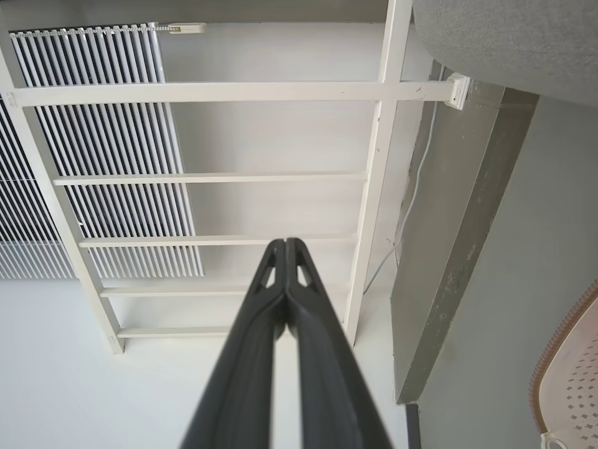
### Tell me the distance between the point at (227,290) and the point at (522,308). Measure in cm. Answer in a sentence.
The point at (522,308) lies at a distance from the point at (227,290) of about 75.0 cm.

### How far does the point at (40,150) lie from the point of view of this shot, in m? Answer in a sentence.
The point at (40,150) lies at roughly 0.676 m from the camera.

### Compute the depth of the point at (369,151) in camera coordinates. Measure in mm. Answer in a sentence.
Relative to the camera, the point at (369,151) sits at a depth of 763 mm.

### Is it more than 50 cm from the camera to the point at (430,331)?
yes

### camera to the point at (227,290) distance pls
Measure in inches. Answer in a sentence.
The point at (227,290) appears at a camera distance of 37.8 in.

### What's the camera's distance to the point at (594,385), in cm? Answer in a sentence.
The camera sees the point at (594,385) at a depth of 40.8 cm.

